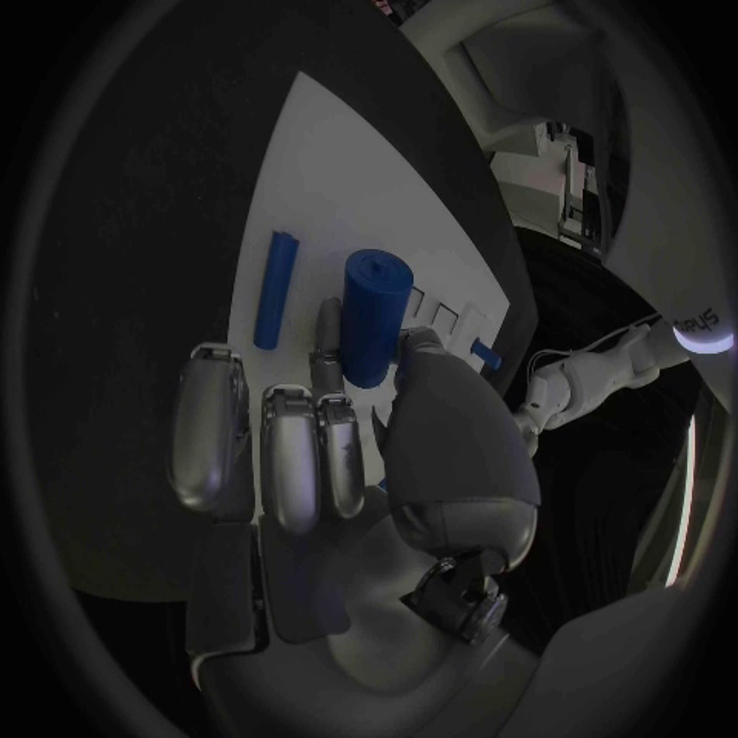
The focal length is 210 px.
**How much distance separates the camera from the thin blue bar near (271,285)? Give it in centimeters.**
9.6 cm.

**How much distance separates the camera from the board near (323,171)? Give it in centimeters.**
9.6 cm.

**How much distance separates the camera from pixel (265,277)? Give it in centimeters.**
9.6 cm.

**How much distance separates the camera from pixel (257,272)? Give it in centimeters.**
10.2 cm.

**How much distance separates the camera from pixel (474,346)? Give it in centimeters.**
26.1 cm.

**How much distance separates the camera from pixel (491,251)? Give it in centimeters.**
21.7 cm.

